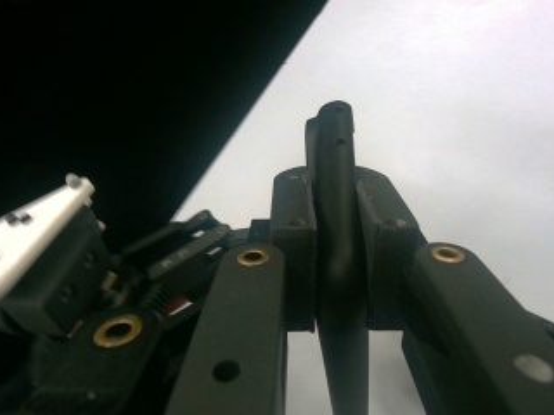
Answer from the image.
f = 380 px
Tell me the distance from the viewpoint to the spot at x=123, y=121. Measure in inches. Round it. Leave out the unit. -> 24
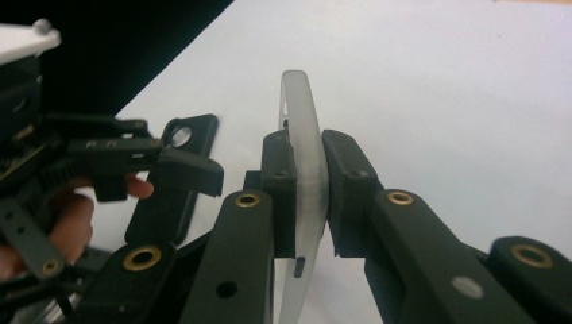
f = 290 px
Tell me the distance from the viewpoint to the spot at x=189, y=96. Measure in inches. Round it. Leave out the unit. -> 17
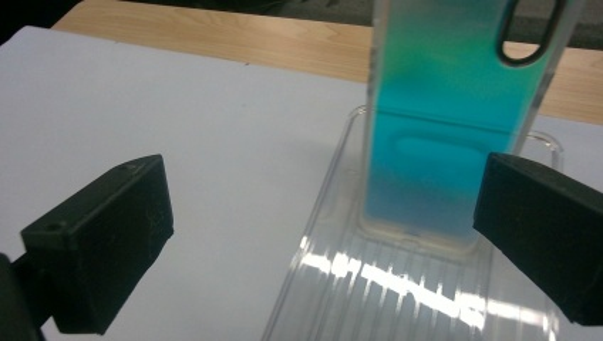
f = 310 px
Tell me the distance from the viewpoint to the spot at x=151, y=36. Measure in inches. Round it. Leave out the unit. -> 17
